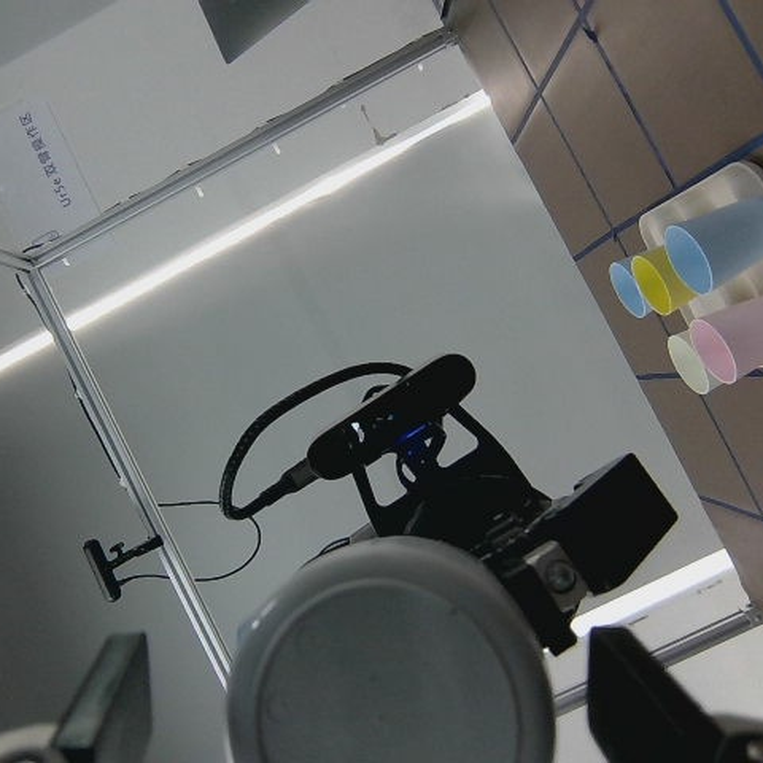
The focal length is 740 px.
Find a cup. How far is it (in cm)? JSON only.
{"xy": [716, 245], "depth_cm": 70.4}
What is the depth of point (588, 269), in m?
1.30
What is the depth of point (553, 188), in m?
1.26
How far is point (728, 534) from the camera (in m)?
1.28
